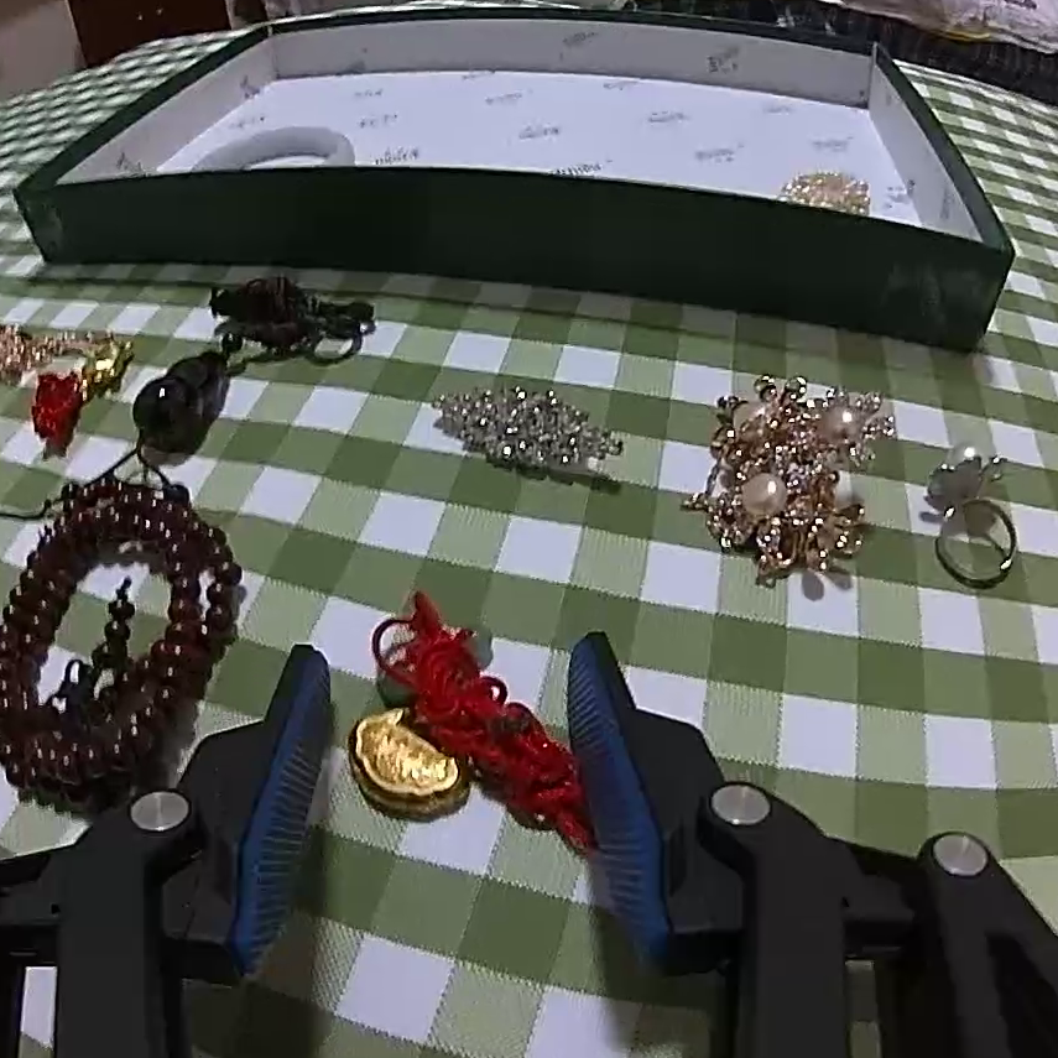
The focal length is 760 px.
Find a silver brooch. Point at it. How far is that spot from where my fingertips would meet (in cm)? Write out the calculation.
Where the fingertips would meet: pixel (450, 688), depth ~ 12.9 cm
Silver brooch: pixel (529, 430), depth ~ 16.6 cm
Ahead = object depth - fingertip depth = 16.6 - 12.9 = 3.7 cm
Right of the fingertips ~ 1.8 cm
Down from the fingertips ~ -4.7 cm
Distance = sqrt(ahead**2 + right**2 + down**2) = sqrt(3.7**2 + 1.8**2 + (-4.7)**2) = 6.2 cm
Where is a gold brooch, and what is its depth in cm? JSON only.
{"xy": [825, 191], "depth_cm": 20.5}
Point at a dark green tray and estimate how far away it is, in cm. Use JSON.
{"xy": [470, 238], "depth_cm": 20.2}
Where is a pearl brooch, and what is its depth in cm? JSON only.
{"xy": [798, 479], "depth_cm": 13.7}
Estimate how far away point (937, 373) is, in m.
0.170
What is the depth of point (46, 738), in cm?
11.7
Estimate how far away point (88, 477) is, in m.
0.175
